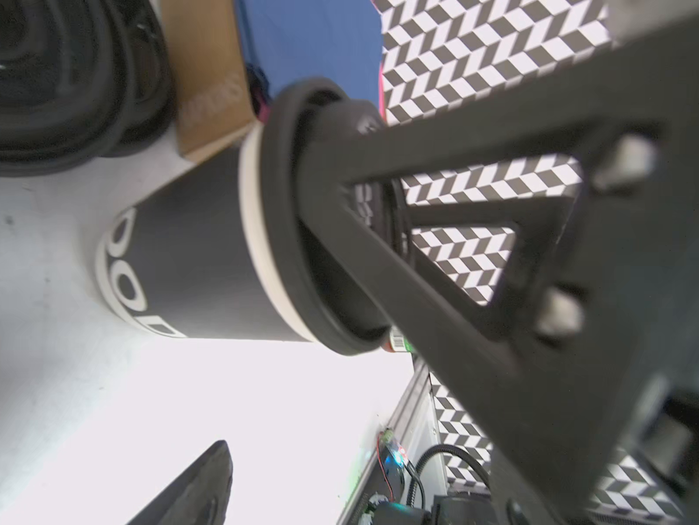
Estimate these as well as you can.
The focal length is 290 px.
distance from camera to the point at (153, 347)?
145 mm
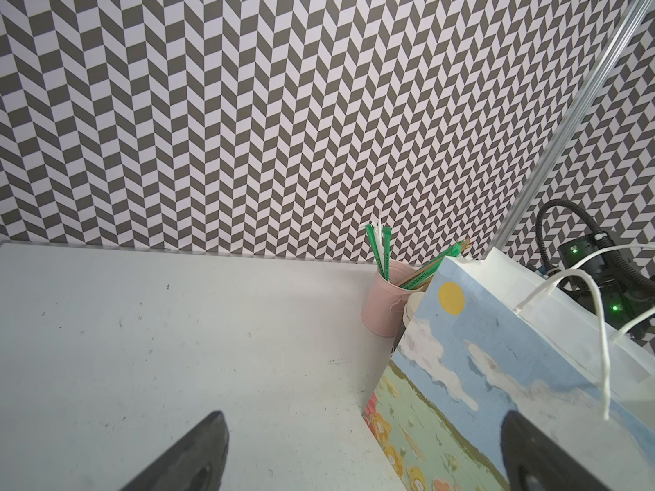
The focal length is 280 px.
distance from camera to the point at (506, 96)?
651 mm
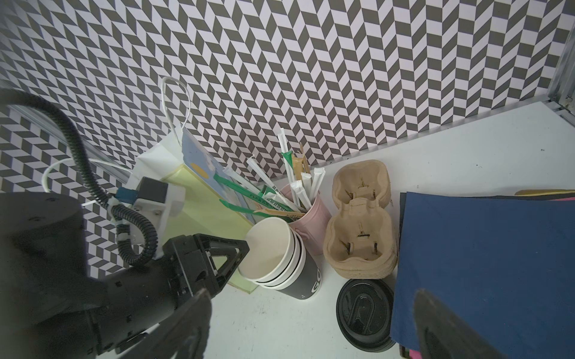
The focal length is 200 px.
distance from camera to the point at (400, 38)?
379 mm
